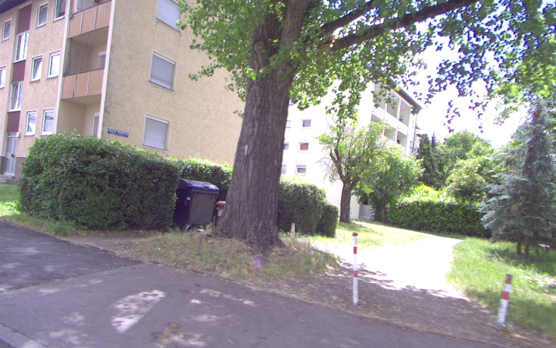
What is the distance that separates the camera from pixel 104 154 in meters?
8.28

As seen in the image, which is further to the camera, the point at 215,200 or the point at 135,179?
the point at 215,200

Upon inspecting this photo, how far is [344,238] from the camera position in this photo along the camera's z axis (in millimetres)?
14348

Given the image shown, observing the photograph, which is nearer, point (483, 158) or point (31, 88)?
point (31, 88)

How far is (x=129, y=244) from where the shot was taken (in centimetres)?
656

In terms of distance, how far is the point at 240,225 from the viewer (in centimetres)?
697

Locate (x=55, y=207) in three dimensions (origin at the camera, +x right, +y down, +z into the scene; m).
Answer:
(-4.90, 0.71, 7.76)

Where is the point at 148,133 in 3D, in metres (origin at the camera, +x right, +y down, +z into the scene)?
(-5.95, -1.76, 16.50)

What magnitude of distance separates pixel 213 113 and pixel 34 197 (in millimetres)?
12342

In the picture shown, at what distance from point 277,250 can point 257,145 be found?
203 cm

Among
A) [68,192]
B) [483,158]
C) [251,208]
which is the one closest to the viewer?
[251,208]

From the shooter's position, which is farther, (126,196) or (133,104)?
(133,104)

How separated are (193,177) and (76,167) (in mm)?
5005

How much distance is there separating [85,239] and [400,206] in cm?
2859

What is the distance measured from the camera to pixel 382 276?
762 centimetres

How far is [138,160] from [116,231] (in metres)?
1.68

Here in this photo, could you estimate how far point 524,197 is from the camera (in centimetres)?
1396

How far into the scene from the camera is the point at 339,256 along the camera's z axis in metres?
8.49

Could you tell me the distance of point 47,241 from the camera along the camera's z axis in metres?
6.60

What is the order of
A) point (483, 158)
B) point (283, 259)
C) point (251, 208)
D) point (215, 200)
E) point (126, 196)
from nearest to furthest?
point (283, 259)
point (251, 208)
point (126, 196)
point (215, 200)
point (483, 158)

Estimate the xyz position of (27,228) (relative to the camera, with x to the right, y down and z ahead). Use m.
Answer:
(-5.41, 1.12, 7.59)

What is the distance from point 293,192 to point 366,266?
195 inches

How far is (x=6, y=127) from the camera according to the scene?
2059 centimetres
